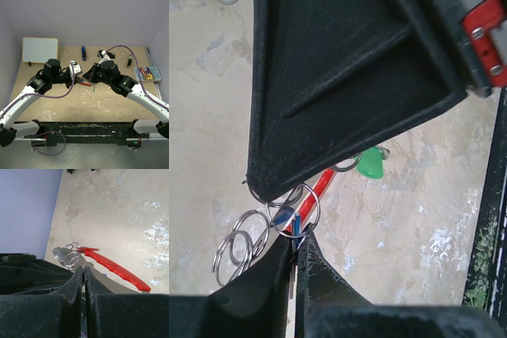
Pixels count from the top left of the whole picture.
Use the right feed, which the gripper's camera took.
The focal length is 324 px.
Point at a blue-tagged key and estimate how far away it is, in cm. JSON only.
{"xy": [295, 224], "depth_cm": 13.8}
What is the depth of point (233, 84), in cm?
49.6
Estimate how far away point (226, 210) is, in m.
0.43
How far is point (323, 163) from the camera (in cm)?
11.5
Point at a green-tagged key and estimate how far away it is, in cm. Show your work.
Location: (371, 162)
Endpoints: (359, 163), (383, 163)
Size in pixels = 383 - 359 = 24 px
True size: about 3.2 cm
Depth = focal length * true size / size in pixels = 324 * 3.2 / 24 = 43.2 cm
